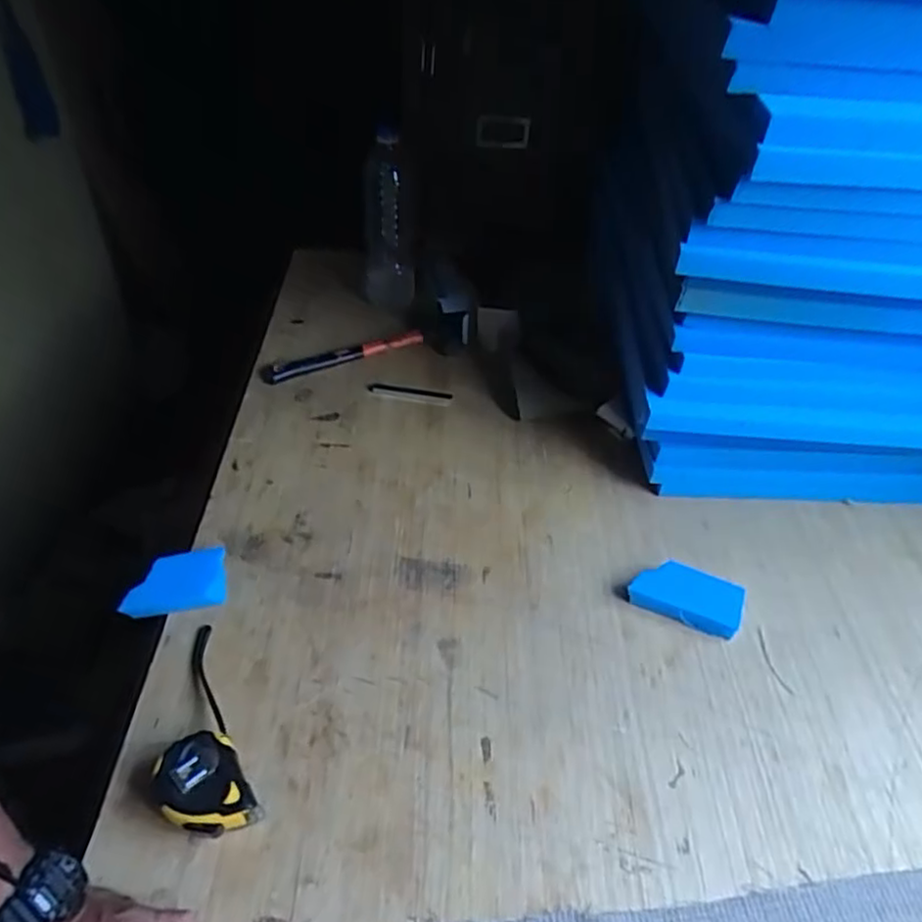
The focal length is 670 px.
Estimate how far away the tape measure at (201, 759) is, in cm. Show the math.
Endpoints: (198, 628), (252, 824)
True span ≈ 18.0 cm
Span in the image = sqrt((252 - 198)^2 + (824 - 628)^2) = 203 px
Depth = focal length * true span / span in the image = 670 * 18.0 / 203 = 59.4 cm
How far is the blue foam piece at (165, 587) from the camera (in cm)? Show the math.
Endpoints: (118, 606), (227, 586)
True span ≈ 11.6 cm
Span in the image = sqrt((227 - 118)^2 + (606 - 586)^2) = 111 px
Depth = focal length * true span / span in the image = 670 * 11.6 / 111 = 70.0 cm
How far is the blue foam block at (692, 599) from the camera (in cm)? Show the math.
Endpoints: (631, 579), (741, 621)
True span ≈ 12.7 cm
Span in the image = sqrt((741 - 631)^2 + (621 - 579)^2) = 118 px
Depth = focal length * true span / span in the image = 670 * 12.7 / 118 = 72.1 cm
